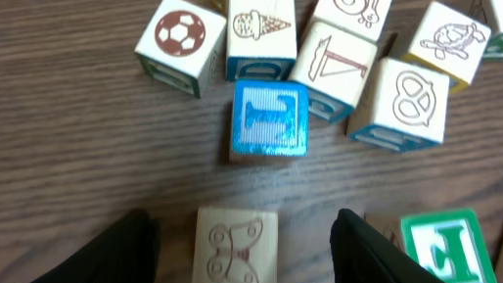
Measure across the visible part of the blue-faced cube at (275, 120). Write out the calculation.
Real size ≈ 3.0 cm
Endpoints: (232, 120), (307, 120)
Size in the image = 307 - 232 = 75 px
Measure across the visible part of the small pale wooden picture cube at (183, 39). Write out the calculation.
Real size ≈ 3.8 cm
Endpoints: (164, 82), (198, 7)
Size in the image = sqrt((198 - 164)^2 + (82 - 7)^2) = 82 px
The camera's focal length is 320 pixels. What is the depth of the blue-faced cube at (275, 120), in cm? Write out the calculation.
Depth = focal length * real size / size in the image = 320 * 3.0 / 75 = 12.8 cm
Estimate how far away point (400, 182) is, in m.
0.152
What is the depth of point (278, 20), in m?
0.138
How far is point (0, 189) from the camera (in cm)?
14.5
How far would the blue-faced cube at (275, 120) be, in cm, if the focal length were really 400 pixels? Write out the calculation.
Depth = focal length * real size / size in the image = 400 * 3.0 / 75 = 16.0 cm
